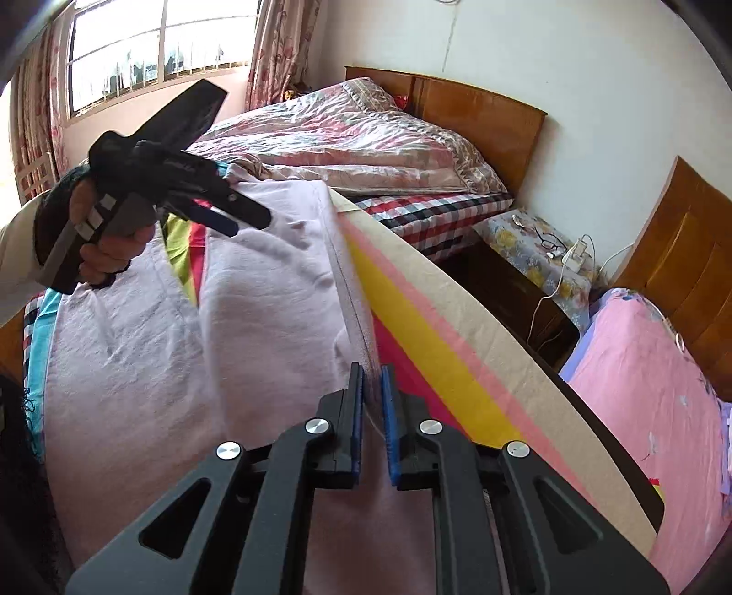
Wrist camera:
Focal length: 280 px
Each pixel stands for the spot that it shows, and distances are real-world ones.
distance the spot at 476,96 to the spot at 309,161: 92.6 centimetres
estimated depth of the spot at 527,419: 22.7 centimetres
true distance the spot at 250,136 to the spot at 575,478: 160.9 centimetres
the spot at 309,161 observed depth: 86.8 centimetres
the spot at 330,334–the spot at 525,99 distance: 140.0 centimetres
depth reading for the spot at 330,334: 23.9 centimetres
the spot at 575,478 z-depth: 18.1 centimetres
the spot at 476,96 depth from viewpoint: 104.1 centimetres
